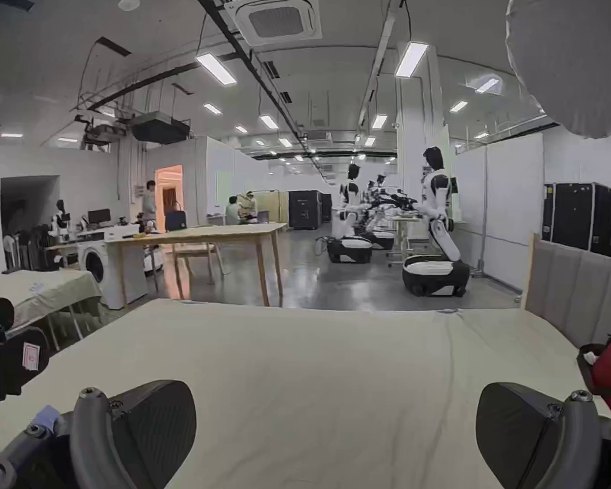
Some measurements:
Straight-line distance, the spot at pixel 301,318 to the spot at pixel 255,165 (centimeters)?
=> 804.8 centimeters.
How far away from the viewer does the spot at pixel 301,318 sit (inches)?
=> 41.0 inches.
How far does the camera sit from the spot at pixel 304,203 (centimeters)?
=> 819.7 centimeters.
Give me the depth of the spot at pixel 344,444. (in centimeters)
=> 40.0 centimeters.
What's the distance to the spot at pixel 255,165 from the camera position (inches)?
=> 327.3 inches.
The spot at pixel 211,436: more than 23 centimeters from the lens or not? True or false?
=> True.
